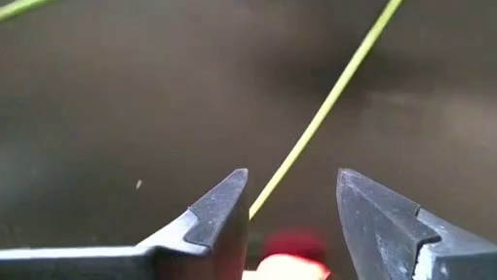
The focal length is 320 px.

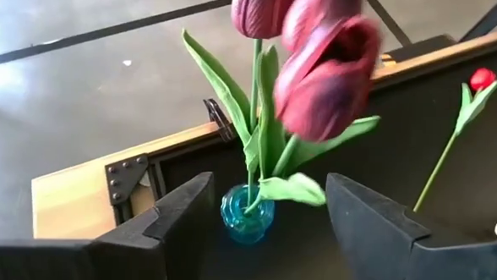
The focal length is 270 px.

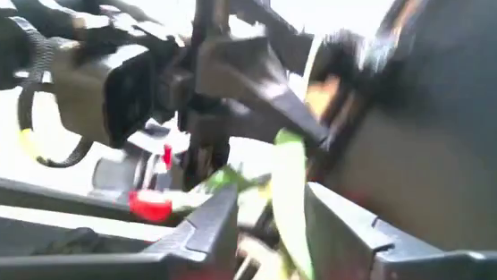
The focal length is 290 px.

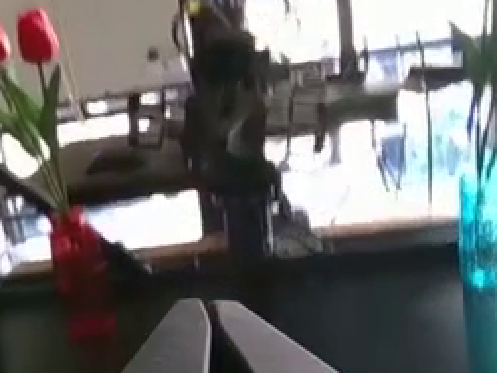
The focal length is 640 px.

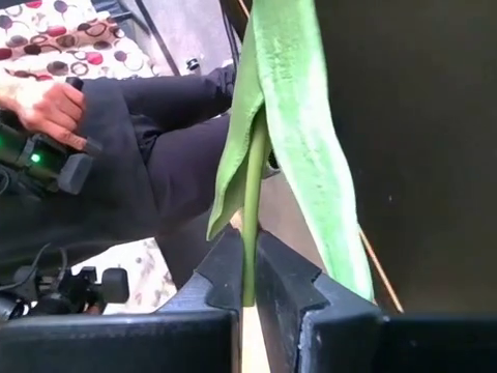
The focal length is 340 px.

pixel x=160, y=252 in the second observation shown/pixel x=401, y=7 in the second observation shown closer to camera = Pixel x=160, y=252 in the second observation shown.
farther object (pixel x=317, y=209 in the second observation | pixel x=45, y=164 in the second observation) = Pixel x=45, y=164 in the second observation.
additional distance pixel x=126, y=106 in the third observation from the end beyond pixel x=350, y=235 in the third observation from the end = 9.2 centimetres.
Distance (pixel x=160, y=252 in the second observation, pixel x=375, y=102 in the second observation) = 48.1 centimetres.
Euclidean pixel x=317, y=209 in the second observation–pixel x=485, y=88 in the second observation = 35.0 centimetres.
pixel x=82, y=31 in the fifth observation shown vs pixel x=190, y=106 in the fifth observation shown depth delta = 106.7 centimetres.
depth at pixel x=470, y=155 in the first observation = 17.2 centimetres.
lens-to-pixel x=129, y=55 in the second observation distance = 161.3 centimetres.
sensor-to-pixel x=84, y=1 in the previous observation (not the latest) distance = 319.8 centimetres.
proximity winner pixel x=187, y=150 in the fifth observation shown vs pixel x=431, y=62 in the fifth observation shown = Pixel x=431, y=62 in the fifth observation shown.
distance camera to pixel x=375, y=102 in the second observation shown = 46.6 centimetres.
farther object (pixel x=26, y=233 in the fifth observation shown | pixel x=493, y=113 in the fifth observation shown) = Pixel x=26, y=233 in the fifth observation shown.
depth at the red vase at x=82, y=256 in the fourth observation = 65.6 centimetres.
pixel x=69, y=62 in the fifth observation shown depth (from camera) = 183.6 centimetres.
